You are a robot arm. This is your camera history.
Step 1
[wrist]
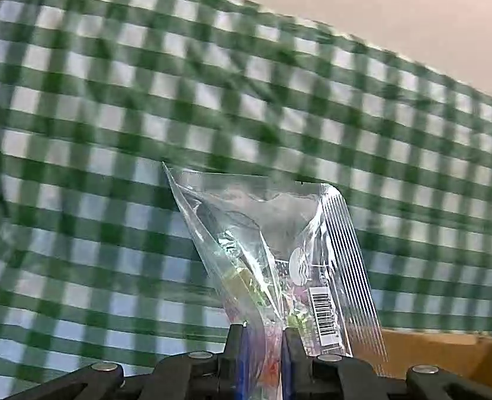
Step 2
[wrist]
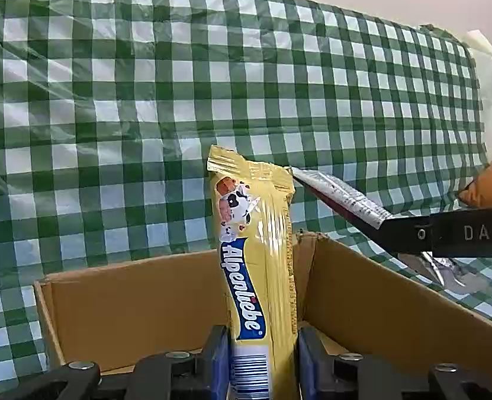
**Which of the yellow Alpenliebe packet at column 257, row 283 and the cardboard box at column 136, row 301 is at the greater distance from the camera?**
The cardboard box is the farther one.

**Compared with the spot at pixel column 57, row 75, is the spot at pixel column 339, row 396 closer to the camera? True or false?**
True

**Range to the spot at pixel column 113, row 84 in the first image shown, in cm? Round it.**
Looks like 54 cm.

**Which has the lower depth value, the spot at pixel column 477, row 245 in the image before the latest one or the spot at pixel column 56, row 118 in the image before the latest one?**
Pretty sure it's the spot at pixel column 56, row 118 in the image before the latest one.

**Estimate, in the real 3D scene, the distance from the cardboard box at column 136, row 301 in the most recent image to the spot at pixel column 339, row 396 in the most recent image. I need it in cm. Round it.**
That's roughly 29 cm.

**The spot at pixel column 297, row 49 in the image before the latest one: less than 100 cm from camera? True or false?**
True

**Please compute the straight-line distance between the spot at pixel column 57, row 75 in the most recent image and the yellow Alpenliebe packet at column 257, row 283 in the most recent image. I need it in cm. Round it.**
Close to 49 cm.

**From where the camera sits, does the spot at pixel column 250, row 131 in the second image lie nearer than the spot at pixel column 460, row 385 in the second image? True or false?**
False

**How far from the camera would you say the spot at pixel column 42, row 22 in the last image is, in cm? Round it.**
Maybe 50 cm.

